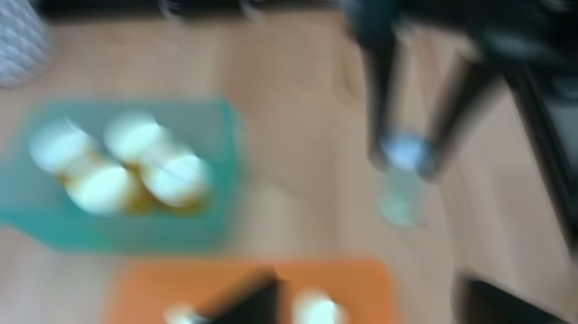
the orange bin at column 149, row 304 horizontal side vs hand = left
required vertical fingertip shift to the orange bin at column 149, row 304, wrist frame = down by 0.111m
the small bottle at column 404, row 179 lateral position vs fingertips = right by 0.038m
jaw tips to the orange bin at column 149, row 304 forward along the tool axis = 0.192m
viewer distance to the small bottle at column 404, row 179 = 0.289m
